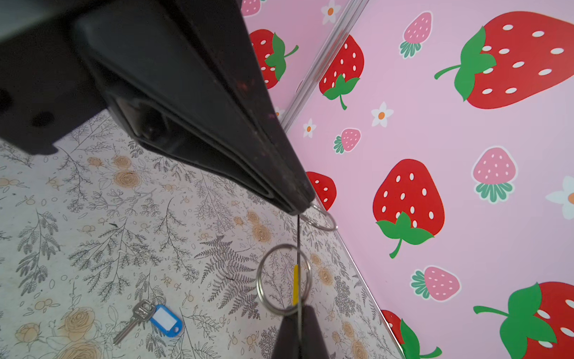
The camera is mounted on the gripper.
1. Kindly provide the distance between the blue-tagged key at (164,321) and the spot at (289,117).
27.7in
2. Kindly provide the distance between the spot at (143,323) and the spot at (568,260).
25.2in
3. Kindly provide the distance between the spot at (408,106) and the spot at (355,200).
10.4in
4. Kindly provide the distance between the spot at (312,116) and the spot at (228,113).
30.5in
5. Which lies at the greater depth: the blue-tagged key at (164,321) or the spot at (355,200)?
the spot at (355,200)
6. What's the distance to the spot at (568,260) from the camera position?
13.9in
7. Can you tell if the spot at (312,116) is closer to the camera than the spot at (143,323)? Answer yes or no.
no
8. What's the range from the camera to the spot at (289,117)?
34.7in
